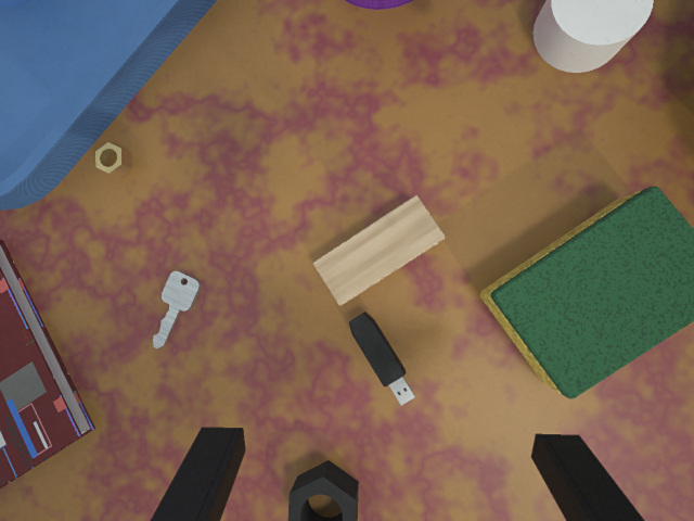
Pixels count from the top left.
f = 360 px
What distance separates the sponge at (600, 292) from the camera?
around 156 millimeters

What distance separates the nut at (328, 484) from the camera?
around 172 millimeters

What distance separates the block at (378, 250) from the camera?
around 180 millimeters

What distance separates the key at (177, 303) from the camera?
around 202 millimeters

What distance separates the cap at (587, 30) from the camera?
around 169 millimeters

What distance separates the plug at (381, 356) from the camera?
around 179 millimeters

